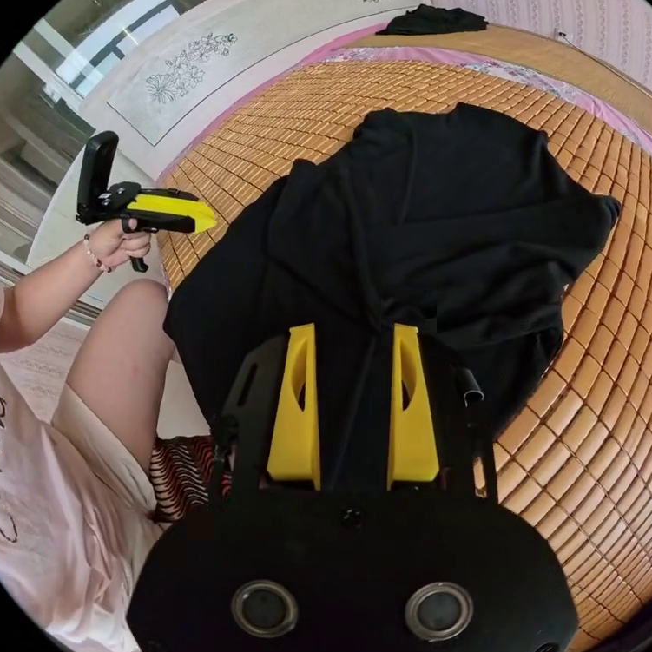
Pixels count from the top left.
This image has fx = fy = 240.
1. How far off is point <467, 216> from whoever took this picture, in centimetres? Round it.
21 centimetres from the camera.
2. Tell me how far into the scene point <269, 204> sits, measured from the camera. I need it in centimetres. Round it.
The depth is 32 centimetres.
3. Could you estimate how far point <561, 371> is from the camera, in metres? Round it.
I'd estimate 0.15 metres.
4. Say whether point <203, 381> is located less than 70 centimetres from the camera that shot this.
Yes
